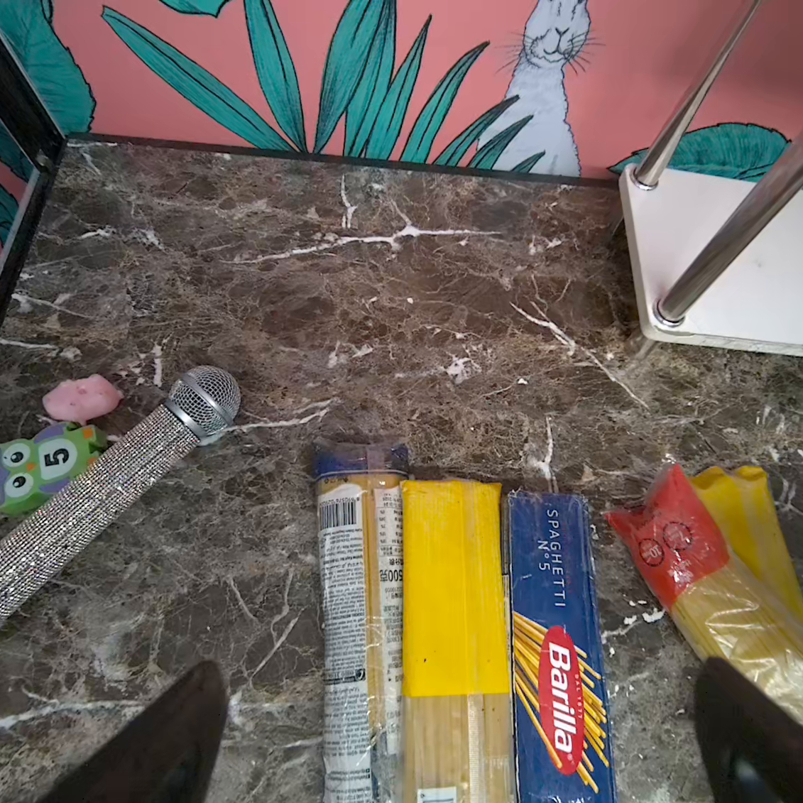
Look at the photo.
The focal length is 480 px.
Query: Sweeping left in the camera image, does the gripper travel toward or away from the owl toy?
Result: toward
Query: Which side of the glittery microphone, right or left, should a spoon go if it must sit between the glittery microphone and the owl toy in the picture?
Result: left
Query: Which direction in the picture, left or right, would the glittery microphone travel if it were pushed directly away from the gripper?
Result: left
